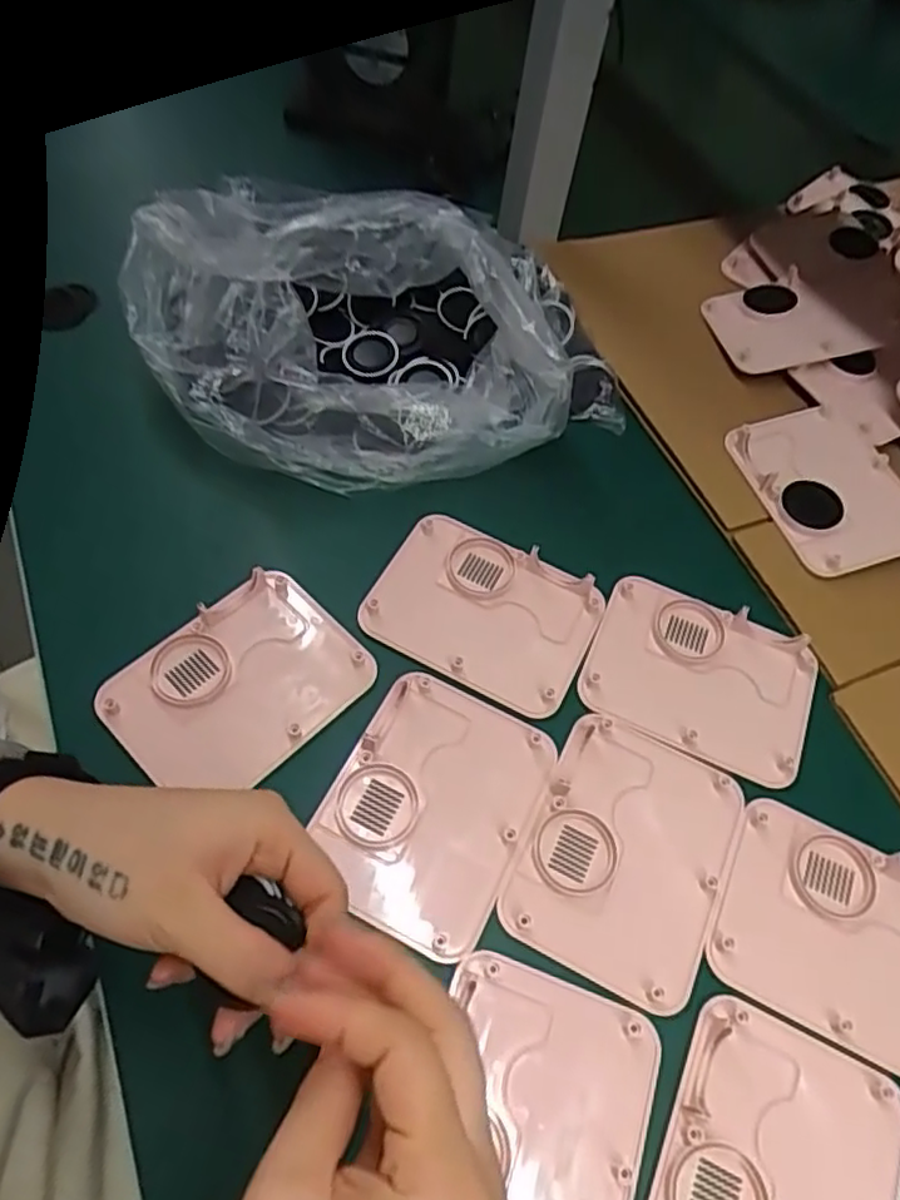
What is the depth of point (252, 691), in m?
0.408
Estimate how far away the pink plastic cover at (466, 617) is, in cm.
44.9
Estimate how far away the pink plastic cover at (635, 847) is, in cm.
38.7
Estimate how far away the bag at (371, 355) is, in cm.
49.9
